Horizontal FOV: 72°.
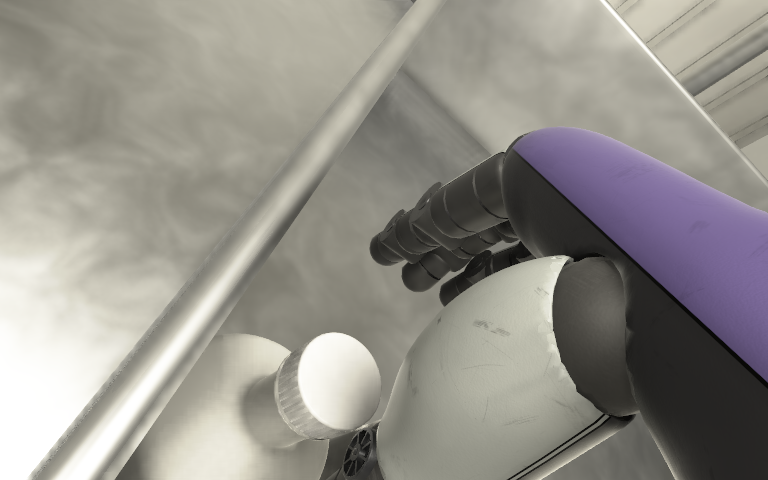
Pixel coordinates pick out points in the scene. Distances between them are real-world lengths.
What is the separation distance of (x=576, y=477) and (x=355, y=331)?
0.305 metres

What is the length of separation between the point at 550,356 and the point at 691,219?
0.043 meters

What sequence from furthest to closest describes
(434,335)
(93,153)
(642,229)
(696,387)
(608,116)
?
(608,116) > (93,153) > (434,335) > (642,229) > (696,387)

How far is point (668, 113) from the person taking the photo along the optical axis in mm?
654

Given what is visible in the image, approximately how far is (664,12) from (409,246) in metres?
1.967

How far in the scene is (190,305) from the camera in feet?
0.490

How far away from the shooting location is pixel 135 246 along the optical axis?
0.396 m

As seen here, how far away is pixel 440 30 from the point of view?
0.677m

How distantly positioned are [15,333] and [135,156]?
16.5 cm

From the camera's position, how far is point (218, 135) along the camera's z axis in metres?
0.490

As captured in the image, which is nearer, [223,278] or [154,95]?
[223,278]

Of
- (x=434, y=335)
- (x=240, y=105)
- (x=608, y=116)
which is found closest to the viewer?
(x=434, y=335)

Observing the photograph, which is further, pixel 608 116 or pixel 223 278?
pixel 608 116

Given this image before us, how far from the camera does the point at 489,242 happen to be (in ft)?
1.055

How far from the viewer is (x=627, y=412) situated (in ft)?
0.406

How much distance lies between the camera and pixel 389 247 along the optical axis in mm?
325

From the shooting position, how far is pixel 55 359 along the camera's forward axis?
1.090ft

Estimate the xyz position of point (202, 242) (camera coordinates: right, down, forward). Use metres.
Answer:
(-0.149, 0.002, 0.430)

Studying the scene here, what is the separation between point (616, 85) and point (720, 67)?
223 millimetres

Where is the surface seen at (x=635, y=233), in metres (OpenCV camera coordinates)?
(0.058, -0.002, 0.122)

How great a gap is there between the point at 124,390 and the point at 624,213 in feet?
0.428

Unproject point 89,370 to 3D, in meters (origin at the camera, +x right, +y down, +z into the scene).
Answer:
(-0.191, 0.085, 0.341)

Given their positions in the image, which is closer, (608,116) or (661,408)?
(661,408)
